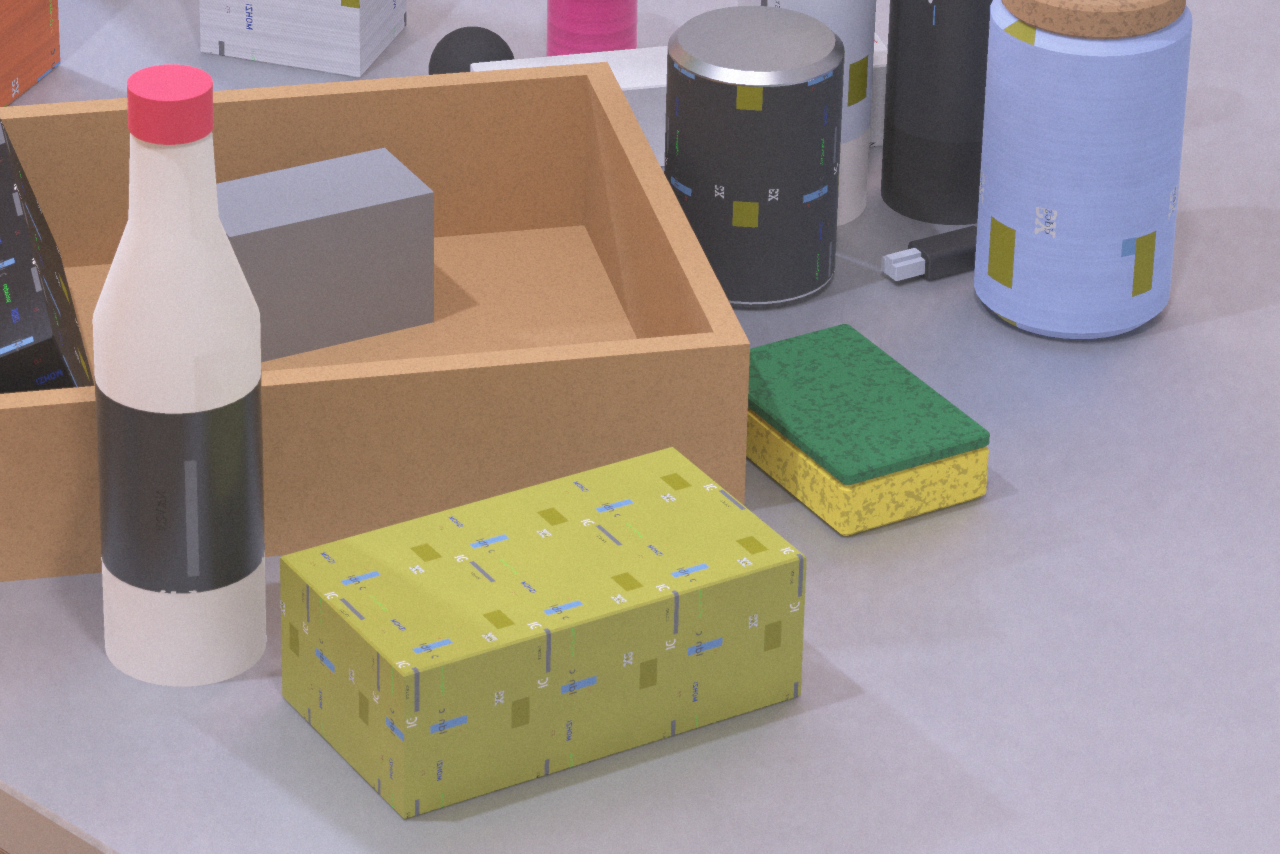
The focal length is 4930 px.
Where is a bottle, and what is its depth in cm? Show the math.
Position in the image: (178, 408)
Edges: (169, 64), (186, 686)
Span in the image = √((186 − 169)² + (686 − 64)²) = 622 px
Actual span ≈ 23.6 cm
Depth = focal length × actual span ÷ span in the image = 4930 × 23.6 ÷ 622 = 187.1 cm
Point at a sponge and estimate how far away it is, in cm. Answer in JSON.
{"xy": [858, 432], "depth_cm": 193.0}
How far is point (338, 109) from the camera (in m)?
2.087
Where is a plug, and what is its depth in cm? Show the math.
Position in the image: (934, 256)
Edges: (882, 270), (975, 246)
Span in the image = √((975 − 882)² + (270 − 246)²) = 96 px
Actual span ≈ 4.2 cm
Depth = focal length × actual span ÷ span in the image = 4930 × 4.2 ÷ 96 = 215.7 cm
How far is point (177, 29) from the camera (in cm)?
231.6
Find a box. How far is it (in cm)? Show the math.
Position in the image: (540, 629)
Edges: (289, 702), (806, 557)
Span in the image = √((806 − 289)² + (702 − 557)²) = 537 px
Actual span ≈ 19.6 cm
Depth = focal length × actual span ÷ span in the image = 4930 × 19.6 ÷ 537 = 179.9 cm
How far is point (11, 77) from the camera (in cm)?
223.6
